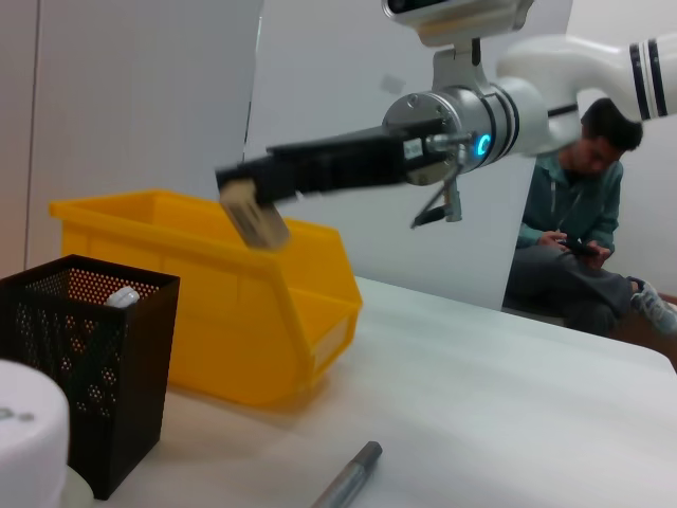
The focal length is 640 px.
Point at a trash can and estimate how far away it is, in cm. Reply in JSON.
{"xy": [104, 354], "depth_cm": 33.1}
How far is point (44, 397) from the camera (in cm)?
9.1
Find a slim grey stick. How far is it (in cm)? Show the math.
Pixel: (353, 476)
Edges: (340, 472), (360, 488)
Size in the image = sqrt((360 - 340)^2 + (488 - 472)^2) = 26 px
True size ≈ 1.5 cm
Depth = focal length * true size / size in the image = 640 * 1.5 / 26 = 36.9 cm
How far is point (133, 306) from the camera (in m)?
0.33
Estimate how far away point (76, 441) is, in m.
0.34
